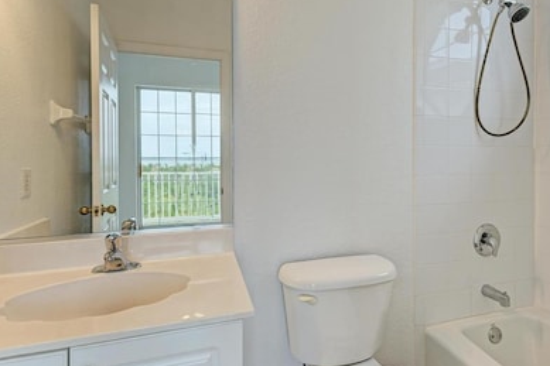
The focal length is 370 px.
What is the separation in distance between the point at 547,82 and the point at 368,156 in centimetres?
105

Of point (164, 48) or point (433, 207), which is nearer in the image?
point (164, 48)

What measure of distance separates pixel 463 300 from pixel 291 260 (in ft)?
2.94

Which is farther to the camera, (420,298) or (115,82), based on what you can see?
(420,298)

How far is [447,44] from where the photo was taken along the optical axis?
160cm

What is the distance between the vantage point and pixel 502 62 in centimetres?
168

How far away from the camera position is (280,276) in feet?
4.63

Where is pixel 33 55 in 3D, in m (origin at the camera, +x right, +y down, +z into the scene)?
(-0.80, -0.44, 1.30)

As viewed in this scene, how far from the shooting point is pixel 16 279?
1276 millimetres

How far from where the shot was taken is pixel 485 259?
1739 millimetres

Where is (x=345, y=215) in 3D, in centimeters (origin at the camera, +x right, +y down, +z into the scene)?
(31, 13, 156)

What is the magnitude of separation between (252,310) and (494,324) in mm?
1363

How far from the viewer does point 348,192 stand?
5.12ft

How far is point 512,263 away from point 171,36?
1.92m

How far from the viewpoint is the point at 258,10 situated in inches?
55.6

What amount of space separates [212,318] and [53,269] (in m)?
0.71

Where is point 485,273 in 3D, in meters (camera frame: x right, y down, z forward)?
(1.05, 0.44, 1.74)

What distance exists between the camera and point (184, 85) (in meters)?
1.41

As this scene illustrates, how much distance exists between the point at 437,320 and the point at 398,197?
24.6 inches

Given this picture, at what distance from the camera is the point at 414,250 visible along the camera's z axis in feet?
5.42
